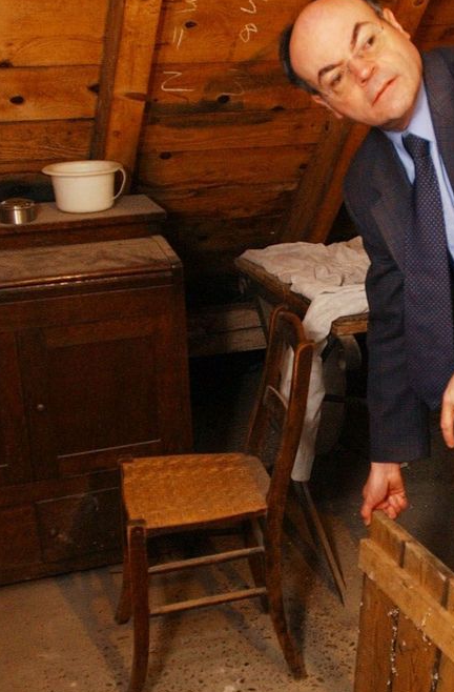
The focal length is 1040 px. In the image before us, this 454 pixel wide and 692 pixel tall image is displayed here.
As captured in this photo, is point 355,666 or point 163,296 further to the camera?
point 163,296

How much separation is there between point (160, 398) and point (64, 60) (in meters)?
0.92

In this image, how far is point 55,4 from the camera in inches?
104

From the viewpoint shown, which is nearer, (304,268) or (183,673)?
(183,673)

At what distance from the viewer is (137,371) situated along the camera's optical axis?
105 inches

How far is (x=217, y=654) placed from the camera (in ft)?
8.00

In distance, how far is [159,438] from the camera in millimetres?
2739

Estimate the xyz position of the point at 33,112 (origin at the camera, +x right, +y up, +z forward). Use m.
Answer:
(-0.52, 0.63, 2.90)

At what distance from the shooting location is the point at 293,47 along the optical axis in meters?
1.67

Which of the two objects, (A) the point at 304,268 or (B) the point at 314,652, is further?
(A) the point at 304,268

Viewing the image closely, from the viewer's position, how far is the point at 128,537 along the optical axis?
215 centimetres

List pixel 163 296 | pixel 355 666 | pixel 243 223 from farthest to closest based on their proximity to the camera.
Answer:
pixel 243 223, pixel 163 296, pixel 355 666

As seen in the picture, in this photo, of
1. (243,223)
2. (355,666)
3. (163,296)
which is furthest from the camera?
(243,223)

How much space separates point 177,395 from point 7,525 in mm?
540

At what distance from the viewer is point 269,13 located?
9.22 feet

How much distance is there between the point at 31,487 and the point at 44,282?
54 cm

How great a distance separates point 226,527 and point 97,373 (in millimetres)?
520

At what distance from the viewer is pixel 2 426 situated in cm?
262

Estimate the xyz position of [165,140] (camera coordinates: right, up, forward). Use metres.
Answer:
(-0.18, 0.60, 3.10)

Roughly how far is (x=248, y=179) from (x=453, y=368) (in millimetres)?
1683

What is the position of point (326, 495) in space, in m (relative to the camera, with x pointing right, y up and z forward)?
(0.31, -0.46, 3.18)

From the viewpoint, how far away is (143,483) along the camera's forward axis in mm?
2375

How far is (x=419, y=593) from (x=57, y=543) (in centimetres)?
127
